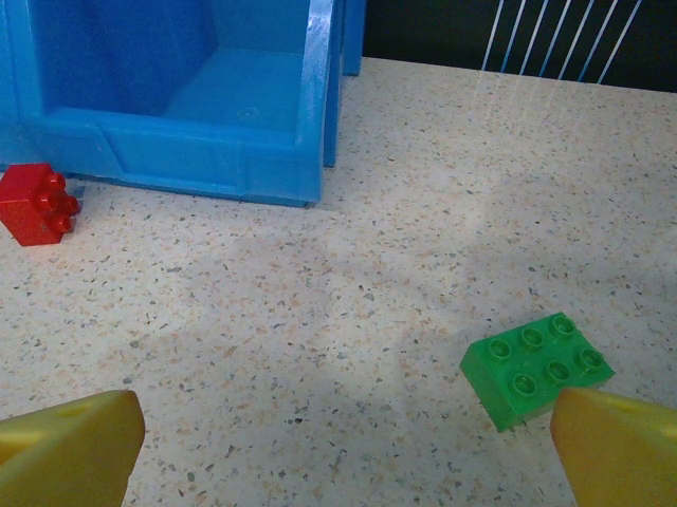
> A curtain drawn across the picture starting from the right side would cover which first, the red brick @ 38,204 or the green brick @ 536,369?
The green brick
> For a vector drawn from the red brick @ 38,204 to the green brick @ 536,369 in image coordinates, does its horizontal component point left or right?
Right
